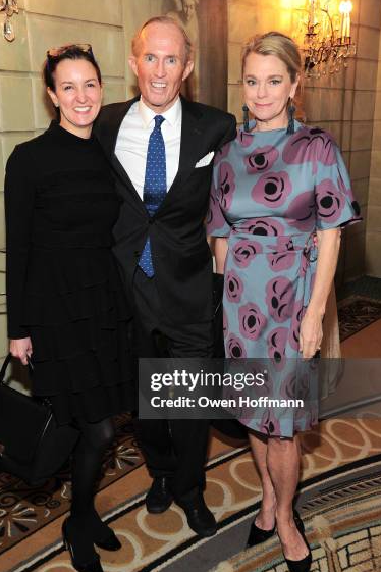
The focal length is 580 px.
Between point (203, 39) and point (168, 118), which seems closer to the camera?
point (168, 118)

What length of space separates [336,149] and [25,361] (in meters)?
1.41

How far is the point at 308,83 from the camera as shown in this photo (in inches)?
215

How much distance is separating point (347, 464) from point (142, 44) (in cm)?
237

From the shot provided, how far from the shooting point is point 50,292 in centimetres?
214

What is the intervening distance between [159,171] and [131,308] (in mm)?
581

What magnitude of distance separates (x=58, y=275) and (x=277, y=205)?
851 mm

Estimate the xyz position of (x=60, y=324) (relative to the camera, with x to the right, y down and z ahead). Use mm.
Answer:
(-486, 145, 2161)

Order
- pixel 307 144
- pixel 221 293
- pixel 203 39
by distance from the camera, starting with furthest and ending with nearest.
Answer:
pixel 203 39 > pixel 221 293 > pixel 307 144

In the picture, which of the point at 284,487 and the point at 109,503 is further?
the point at 109,503

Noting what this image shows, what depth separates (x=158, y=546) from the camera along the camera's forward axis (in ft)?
8.39

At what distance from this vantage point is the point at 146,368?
2.56m

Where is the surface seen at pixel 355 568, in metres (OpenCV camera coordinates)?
(0.69, 1.18, 2.43)

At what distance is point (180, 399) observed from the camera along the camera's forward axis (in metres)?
2.63

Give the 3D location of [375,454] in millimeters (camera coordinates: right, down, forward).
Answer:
(1045, 950, 3276)

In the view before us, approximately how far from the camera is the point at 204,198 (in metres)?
2.41

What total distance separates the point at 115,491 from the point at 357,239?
191 inches

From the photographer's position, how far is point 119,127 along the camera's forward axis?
2438 millimetres

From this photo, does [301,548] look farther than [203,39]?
No

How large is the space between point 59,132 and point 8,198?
0.33 metres

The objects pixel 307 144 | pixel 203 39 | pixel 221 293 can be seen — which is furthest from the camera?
pixel 203 39

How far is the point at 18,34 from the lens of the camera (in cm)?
306

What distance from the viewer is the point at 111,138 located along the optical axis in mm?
2398
